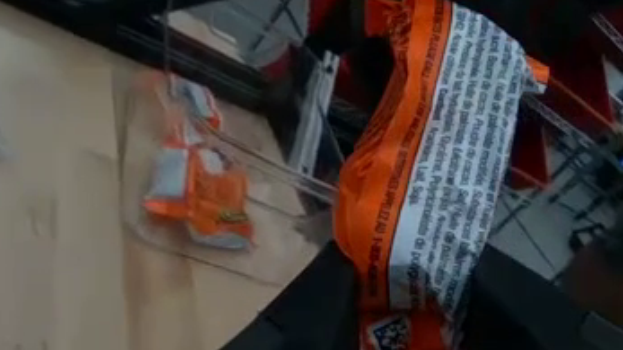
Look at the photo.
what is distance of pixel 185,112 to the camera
~512 mm
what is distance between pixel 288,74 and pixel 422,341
~579 mm
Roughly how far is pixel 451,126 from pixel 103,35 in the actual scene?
~519 mm
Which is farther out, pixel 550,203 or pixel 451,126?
pixel 550,203
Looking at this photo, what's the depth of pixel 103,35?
~553 mm
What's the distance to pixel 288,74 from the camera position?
~655 mm
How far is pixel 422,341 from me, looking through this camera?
~95 mm
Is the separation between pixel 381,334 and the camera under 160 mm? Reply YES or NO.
YES
